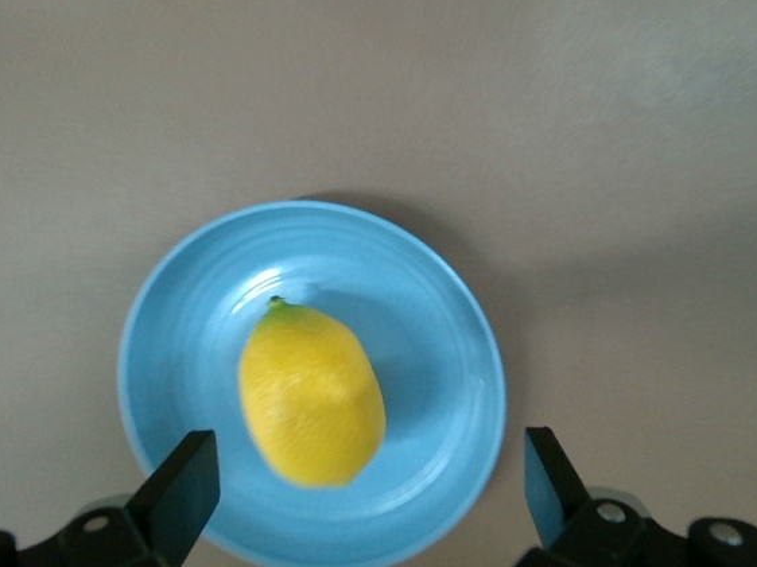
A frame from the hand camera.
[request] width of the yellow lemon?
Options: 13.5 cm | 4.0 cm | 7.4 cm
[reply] 7.4 cm
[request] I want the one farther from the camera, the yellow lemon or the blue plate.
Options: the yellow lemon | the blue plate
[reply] the blue plate
